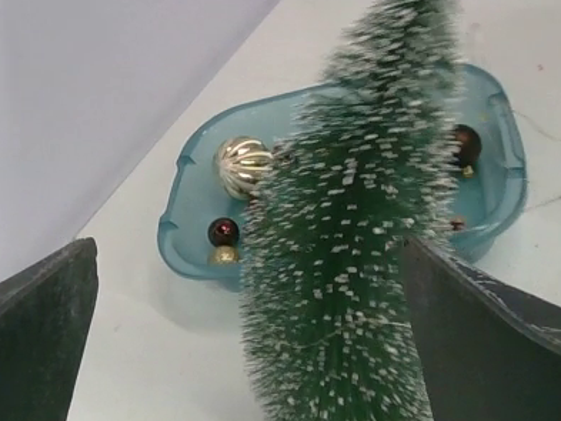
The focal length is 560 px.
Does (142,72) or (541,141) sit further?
(142,72)

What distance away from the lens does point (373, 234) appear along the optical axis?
220 millimetres

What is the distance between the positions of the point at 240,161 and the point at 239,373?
0.781 feet

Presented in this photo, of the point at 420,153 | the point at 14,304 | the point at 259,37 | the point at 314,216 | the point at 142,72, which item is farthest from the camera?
the point at 259,37

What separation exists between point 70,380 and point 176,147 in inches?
28.48

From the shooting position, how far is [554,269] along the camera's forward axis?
0.51 metres

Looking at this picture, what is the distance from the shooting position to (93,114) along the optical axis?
2.539ft

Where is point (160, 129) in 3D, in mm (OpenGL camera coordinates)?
(-191, 130, -875)

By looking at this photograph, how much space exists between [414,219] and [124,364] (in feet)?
1.58

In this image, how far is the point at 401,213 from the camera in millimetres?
212

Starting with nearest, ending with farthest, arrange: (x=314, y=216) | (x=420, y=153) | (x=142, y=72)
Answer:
(x=420, y=153)
(x=314, y=216)
(x=142, y=72)

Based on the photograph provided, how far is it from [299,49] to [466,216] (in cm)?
43.2

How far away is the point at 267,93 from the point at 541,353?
779mm

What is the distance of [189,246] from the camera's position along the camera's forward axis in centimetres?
61.5

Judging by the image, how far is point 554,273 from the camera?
20.10 inches

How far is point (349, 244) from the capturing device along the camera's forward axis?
0.23 meters

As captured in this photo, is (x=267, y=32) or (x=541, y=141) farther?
(x=267, y=32)

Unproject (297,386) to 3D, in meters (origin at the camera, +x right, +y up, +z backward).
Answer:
(0.009, -0.091, -0.297)

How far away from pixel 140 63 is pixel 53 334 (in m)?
0.76

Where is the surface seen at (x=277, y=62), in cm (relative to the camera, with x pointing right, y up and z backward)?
(-0.5, 23.6, -87.6)

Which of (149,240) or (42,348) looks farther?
(149,240)

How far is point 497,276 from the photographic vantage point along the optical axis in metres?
0.53

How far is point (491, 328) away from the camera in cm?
9.6
